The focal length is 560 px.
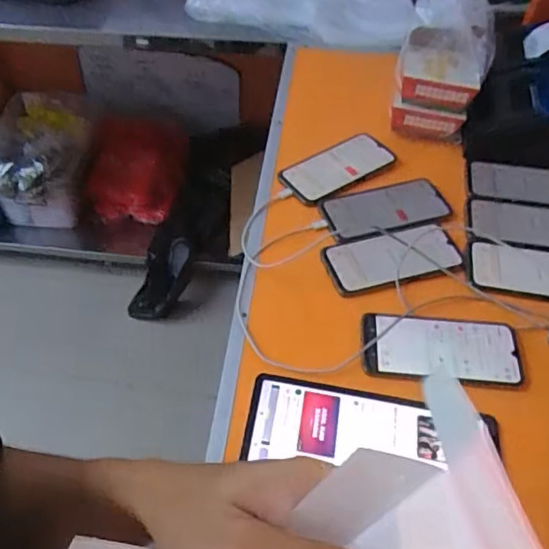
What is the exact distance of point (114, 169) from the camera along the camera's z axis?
5.813 ft

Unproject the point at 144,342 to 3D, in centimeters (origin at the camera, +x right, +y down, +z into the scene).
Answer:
(-39.6, 20.7, 165.6)

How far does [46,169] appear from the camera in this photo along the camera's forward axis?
4.587 feet

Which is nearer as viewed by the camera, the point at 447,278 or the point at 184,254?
the point at 447,278

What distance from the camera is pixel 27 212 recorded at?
1.62 metres

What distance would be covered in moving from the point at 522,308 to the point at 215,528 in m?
0.56

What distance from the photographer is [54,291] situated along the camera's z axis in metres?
1.68

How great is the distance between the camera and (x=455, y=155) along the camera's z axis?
84.8cm

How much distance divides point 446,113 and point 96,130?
1.25 m

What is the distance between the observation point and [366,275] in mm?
708

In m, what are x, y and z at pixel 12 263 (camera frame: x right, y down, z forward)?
(-0.826, -0.034, 1.681)

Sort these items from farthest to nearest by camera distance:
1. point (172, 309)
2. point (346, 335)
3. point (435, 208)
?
point (172, 309) → point (435, 208) → point (346, 335)

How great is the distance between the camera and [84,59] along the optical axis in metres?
1.96

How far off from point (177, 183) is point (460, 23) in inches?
42.08

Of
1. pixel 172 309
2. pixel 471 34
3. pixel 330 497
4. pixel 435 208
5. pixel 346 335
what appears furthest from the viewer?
pixel 172 309

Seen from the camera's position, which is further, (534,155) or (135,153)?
(135,153)

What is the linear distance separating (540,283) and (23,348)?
145.2 cm

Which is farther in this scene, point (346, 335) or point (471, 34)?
point (471, 34)

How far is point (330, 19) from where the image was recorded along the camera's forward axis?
1.05 meters

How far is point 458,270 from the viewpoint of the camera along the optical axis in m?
0.72

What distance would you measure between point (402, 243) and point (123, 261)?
112.6cm

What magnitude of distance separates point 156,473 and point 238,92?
72.43 inches

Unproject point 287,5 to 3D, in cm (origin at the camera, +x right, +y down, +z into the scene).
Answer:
(2.3, -53.6, 111.6)
